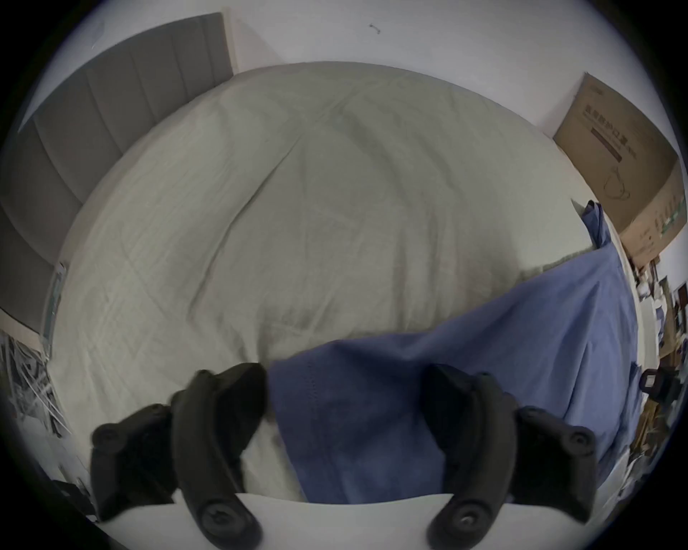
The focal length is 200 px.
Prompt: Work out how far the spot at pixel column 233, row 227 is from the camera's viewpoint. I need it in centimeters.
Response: 12.8 centimeters

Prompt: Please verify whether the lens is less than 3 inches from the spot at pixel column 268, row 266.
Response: No

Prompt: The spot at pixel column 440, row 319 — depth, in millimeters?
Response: 106 millimeters

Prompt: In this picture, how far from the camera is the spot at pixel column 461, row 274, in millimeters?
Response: 119 millimeters

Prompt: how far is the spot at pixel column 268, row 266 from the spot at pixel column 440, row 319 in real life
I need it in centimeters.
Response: 10.5 centimeters

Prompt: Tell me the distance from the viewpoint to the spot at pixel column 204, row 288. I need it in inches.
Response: 4.3 inches

